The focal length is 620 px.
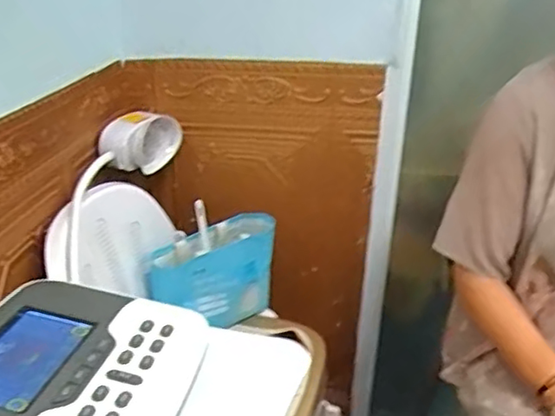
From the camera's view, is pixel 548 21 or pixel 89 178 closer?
pixel 89 178

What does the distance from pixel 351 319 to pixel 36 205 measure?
0.78 m

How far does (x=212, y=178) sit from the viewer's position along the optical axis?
4.559 ft

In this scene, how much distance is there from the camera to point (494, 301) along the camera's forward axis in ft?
2.94

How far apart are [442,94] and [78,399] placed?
102.5cm

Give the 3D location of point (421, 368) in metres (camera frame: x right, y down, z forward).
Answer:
(0.348, 0.392, 1.488)

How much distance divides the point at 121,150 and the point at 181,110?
0.648 ft

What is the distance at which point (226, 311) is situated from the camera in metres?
1.22

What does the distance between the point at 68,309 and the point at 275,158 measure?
71.6cm

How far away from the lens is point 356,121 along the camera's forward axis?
1274mm

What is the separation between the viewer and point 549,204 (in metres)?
0.88

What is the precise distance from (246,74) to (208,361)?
0.75 m

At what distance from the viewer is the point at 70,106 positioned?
1.12m

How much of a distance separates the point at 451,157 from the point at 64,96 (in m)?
0.79

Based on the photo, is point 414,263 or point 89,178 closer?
point 89,178

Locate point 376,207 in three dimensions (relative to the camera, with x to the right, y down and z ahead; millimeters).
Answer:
(213, 2, 1356)

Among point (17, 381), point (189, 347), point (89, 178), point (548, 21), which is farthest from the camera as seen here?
point (548, 21)

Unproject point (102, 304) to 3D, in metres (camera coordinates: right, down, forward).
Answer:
(-0.206, 0.114, 0.710)

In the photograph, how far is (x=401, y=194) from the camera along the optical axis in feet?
4.50

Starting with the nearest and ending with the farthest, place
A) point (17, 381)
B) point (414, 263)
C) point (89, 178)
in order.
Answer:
1. point (17, 381)
2. point (89, 178)
3. point (414, 263)

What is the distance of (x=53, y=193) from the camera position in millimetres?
1034

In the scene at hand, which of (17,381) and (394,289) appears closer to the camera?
(17,381)

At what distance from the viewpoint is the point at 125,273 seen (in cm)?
109.8
